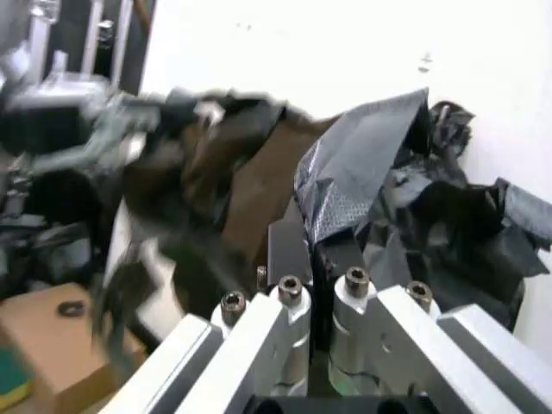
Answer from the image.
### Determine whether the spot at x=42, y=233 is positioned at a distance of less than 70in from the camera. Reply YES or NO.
YES

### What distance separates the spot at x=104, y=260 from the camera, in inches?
Roughly 33.8in.

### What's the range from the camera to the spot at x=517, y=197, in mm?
I'd estimate 324mm.

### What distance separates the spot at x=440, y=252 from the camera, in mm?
About 373mm.

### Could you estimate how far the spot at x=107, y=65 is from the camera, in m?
Around 1.185m.

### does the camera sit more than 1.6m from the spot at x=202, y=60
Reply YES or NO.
NO

